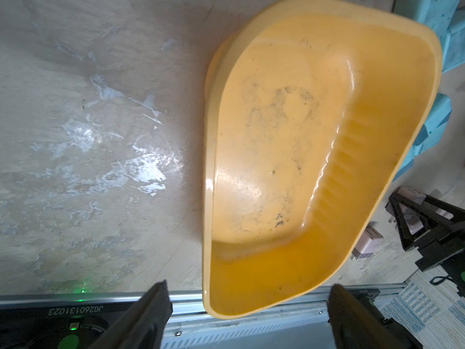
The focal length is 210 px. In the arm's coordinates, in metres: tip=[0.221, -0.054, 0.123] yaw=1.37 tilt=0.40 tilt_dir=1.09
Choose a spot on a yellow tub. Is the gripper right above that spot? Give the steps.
Yellow tub: pixel (322, 83)
Spot straight below the gripper: (205, 172)
Error right in the picture ~ 0.107 m
Error up in the picture ~ 0.063 m
Picture right, in the arm's axes = (cos(yaw), sin(yaw)) = (cos(1.37), sin(1.37)) = (0.199, 0.980)
Picture up, in the arm's axes = (-sin(yaw), cos(yaw)) = (-0.980, 0.199)
Move = error right * picture right + error up * picture up = 0.107 * (0.199, 0.980) + 0.063 * (-0.980, 0.199) = (-0.040, 0.117) m
Target = tip + move = (0.221, -0.054) + (-0.040, 0.117) = (0.181, 0.063) m
Length of the move = sqrt((-0.040)**2 + 0.117**2) = 0.124 m
Lined up (within 0.02 m)? 0.124 >= 0.02, so no
